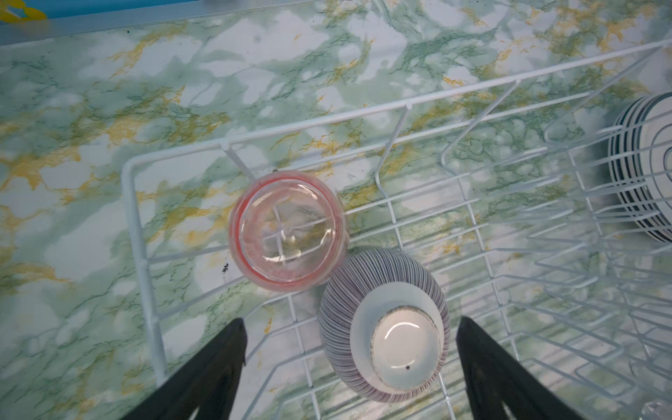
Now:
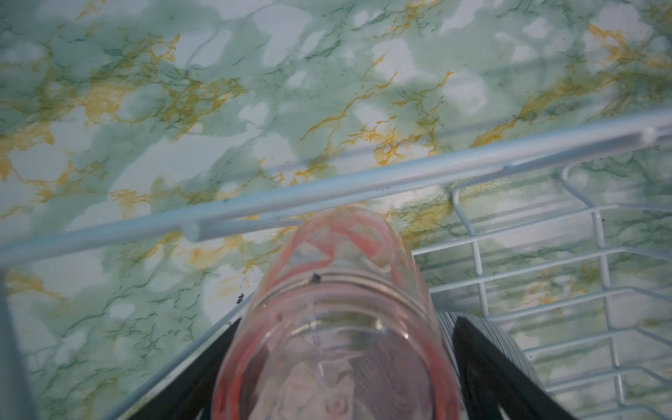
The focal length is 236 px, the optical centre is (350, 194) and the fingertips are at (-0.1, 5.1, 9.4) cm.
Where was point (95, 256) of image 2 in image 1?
[105, 243]
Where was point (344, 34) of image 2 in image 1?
[296, 84]
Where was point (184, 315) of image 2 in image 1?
[179, 286]
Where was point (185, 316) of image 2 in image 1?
[179, 287]
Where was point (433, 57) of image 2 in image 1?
[354, 96]
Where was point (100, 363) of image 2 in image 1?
[99, 338]
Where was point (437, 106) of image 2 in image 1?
[359, 125]
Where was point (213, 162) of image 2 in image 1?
[206, 167]
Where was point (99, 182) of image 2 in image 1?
[115, 186]
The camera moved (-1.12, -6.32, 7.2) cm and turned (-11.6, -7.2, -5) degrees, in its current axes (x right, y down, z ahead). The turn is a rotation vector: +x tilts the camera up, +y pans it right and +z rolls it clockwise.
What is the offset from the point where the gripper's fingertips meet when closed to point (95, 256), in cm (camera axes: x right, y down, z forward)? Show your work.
Same point in image 1: (105, 243)
Lens distortion: small
Corrected for the turn = (105, 243) rotated by (11.6, 7.2, 5) degrees = (161, 174)
Shift in y = 174 - 256 = -82 px
Pixels from centre = 174 - 194 = -20 px
Depth = (focal length × move down - pixels from centre × move ahead) / shift = (236 × (-6.32) - (-20) × 7.2) / (-82) = (-1491.52 - (-144)) / (-82) = -1347.52 / (-82) = 16.4 cm
Right of the camera ≈ -17.8 cm
Down from the camera ≈ 4.0 cm
From the fingertips = (right, down, depth) - fingertips = (-17.8, 4.0, 16.4) - (-0.1, 5.1, 9.4) = (-17.7, -1.1, 7.0) cm
If I closed now, would that point be between the fingertips? no
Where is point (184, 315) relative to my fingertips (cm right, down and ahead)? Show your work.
Same point in image 1: (179, 286)
Lens distortion: small
Corrected for the turn = (179, 286) rotated by (11.6, 7.2, 5) degrees = (223, 218)
Shift in y = 218 - 315 = -97 px
Pixels from centre = 218 - 194 = 24 px
Depth = (focal length × move down - pixels from centre × move ahead) / shift = (236 × (-6.32) - 24 × 7.2) / (-97) = (-1491.52 - 172.8) / (-97) = -1664.32 / (-97) = 17.2 cm
Right of the camera ≈ -12.2 cm
Down from the camera ≈ 8.3 cm
From the fingertips = (right, down, depth) - fingertips = (-12.2, 8.3, 17.2) - (-0.1, 5.1, 9.4) = (-12.1, 3.2, 7.8) cm
If I closed now, would that point be between the fingertips? no
